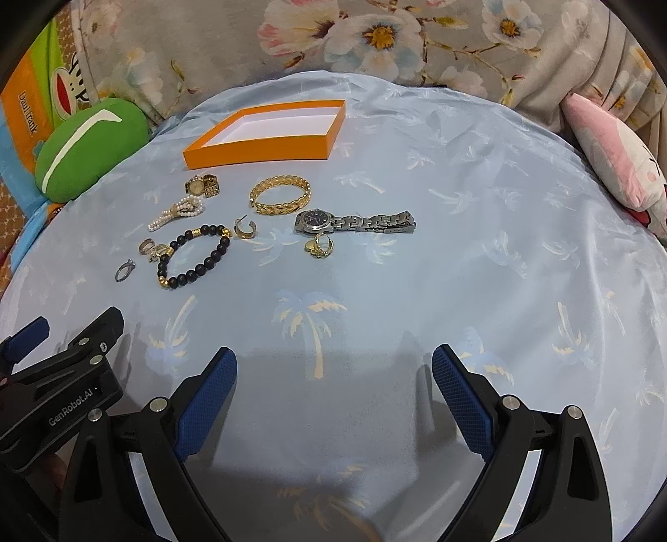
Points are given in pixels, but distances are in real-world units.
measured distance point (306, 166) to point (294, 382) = 24 centimeters
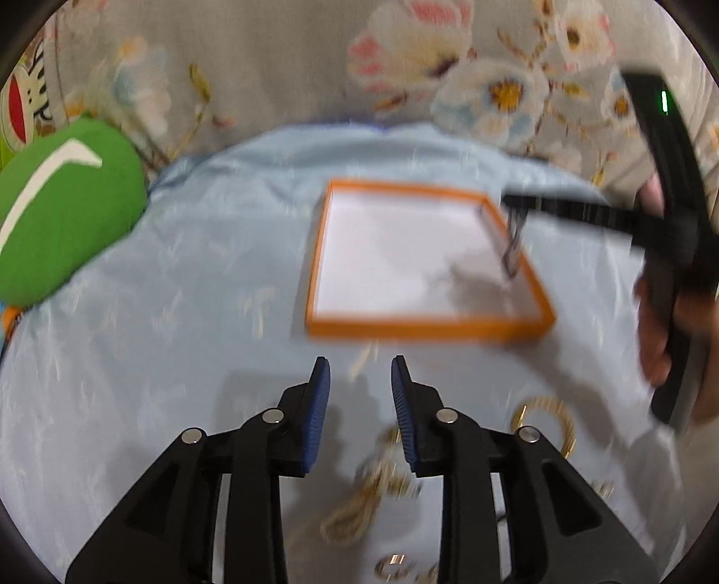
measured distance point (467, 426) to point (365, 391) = 12 centimeters
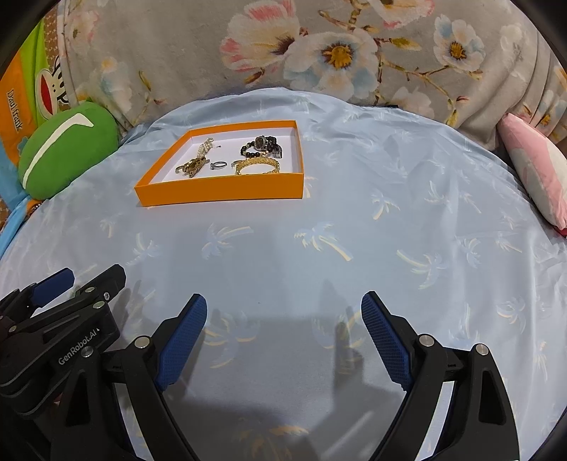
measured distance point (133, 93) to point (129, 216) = 45 centimeters
